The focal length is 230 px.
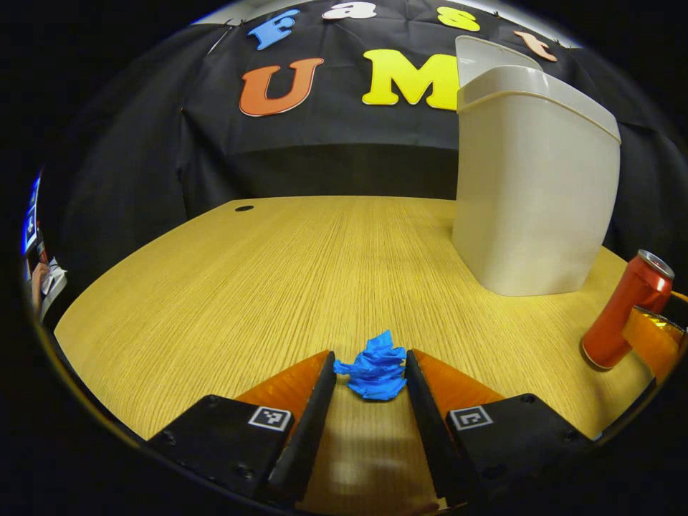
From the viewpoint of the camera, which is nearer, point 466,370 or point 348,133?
point 466,370

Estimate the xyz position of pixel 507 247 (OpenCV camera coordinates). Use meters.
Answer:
(0.155, -0.013, 0.179)

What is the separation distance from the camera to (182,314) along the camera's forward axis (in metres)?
0.188

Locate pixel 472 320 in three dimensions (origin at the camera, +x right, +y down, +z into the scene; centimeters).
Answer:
(11.2, 6.3, 17.2)

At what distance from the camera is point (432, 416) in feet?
0.225

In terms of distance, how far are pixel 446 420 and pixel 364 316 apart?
13.2 centimetres

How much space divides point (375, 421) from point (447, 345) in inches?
3.42

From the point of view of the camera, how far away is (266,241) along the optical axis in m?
0.348

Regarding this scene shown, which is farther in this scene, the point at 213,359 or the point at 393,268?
the point at 393,268

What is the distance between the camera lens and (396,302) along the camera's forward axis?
0.671ft

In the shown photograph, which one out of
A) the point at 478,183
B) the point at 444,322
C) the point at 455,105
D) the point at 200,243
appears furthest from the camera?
the point at 455,105

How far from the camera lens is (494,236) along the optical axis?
0.618ft

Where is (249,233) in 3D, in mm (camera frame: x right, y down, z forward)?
(-170, -50, 385)

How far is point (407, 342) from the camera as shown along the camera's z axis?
159 millimetres

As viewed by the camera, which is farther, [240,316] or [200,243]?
[200,243]

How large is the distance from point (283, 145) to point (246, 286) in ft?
1.794

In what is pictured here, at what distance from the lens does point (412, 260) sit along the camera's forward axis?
0.276 meters

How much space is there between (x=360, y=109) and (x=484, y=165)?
1.690 ft

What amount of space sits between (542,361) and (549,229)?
5.46 inches

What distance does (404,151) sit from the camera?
550 mm

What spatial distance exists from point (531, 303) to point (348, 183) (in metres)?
0.562

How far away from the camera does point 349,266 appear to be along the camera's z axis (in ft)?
0.878

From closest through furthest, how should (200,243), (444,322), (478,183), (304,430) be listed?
1. (304,430)
2. (444,322)
3. (478,183)
4. (200,243)
